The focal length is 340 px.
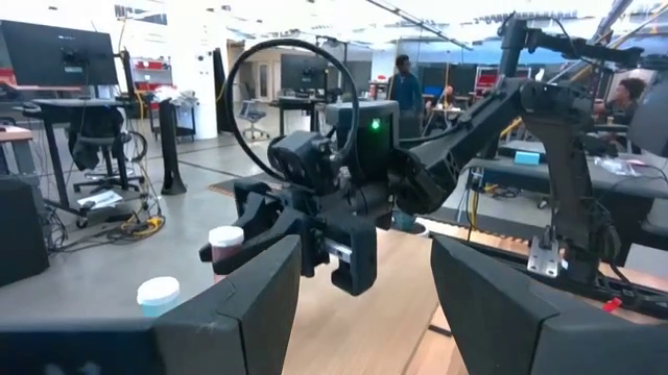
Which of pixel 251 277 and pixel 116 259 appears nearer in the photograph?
pixel 251 277

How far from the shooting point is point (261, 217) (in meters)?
0.316

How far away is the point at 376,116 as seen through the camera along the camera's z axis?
1.094 feet

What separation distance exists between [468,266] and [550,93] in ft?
1.424

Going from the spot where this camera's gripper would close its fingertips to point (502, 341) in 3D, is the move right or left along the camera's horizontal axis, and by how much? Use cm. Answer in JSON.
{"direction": "right", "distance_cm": 2.4}

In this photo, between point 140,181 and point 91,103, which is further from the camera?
point 140,181

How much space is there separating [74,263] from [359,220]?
2614mm

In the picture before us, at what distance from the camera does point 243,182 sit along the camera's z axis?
0.363 metres

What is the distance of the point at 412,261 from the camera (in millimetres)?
704

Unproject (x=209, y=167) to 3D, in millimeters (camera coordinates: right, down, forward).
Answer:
(-1683, -310, 4452)

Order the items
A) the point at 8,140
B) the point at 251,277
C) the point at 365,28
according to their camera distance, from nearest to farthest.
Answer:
the point at 251,277 < the point at 8,140 < the point at 365,28

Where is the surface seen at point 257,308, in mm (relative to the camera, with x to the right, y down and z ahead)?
(-16, 24, 67)

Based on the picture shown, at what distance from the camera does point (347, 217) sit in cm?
27.3

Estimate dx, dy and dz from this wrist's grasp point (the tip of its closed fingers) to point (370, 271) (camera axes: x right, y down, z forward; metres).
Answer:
(0.016, 0.044, 0.153)

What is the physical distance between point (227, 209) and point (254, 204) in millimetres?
3001

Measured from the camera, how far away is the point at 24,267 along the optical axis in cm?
198.8

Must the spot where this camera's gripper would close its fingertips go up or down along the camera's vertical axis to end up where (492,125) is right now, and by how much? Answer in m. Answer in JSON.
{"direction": "up", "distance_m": 0.098}

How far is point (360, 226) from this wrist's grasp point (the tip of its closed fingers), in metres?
0.144

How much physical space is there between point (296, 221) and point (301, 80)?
4.103 m

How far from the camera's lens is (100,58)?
2697mm

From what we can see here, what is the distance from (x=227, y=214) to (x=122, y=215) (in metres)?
0.856

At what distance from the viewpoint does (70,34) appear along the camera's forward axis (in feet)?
8.197

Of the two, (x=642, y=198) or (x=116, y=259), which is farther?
(x=116, y=259)

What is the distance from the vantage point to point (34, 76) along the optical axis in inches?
92.49

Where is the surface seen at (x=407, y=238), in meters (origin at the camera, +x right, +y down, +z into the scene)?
(0.168, 0.113, 0.805)

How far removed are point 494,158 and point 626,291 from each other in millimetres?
530

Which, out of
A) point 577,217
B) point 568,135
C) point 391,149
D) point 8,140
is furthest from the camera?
point 8,140
